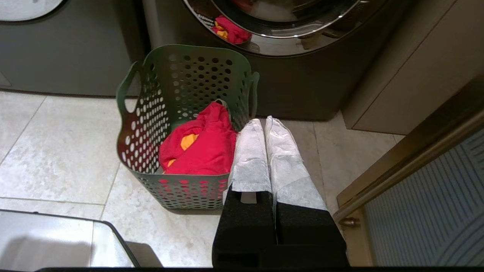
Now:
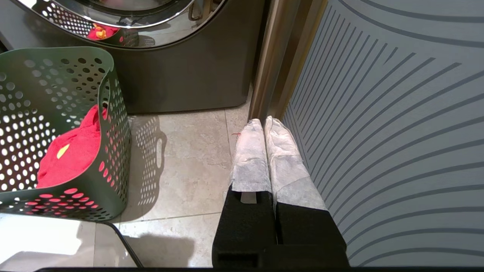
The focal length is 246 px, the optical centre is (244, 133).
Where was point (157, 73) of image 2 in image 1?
[270, 80]
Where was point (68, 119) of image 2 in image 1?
[179, 110]
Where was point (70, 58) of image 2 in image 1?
[206, 57]
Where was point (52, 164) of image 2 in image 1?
[179, 151]
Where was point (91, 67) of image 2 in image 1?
[220, 67]
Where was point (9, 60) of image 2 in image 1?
[162, 53]
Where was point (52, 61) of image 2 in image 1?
[190, 58]
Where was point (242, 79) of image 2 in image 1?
[342, 96]
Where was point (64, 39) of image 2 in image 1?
[204, 40]
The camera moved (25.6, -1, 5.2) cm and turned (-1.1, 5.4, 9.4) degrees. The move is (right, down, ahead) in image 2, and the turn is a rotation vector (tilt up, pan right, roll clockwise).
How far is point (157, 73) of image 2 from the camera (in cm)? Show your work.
In image 1: (270, 80)
Lens distortion: small
Corrected for the turn = (270, 80) rotated by (1.1, -5.4, -9.4) degrees = (238, 74)
Disparity in x = 238 − 157 = 81 px
Pixels from centre = 238 − 244 = -6 px
Depth = (focal length × move right − pixels from centre × move ahead) ÷ disparity = (246 × 25.6 − (-6) × 5.2) ÷ 81 = (6297.6 − (-31.2)) ÷ 81 = 6328.8 ÷ 81 = 78.1 cm
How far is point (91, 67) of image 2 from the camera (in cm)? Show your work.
In image 1: (220, 67)
Lens distortion: small
Corrected for the turn = (220, 67) rotated by (1.1, -5.4, -9.4) degrees = (185, 68)
Disparity in x = 185 − 91 = 94 px
Pixels from centre = 185 − 244 = -59 px
Depth = (focal length × move right − pixels from centre × move ahead) ÷ disparity = (246 × 25.6 − (-59) × 5.2) ÷ 94 = (6297.6 − (-306.8)) ÷ 94 = 6604.4 ÷ 94 = 70.3 cm
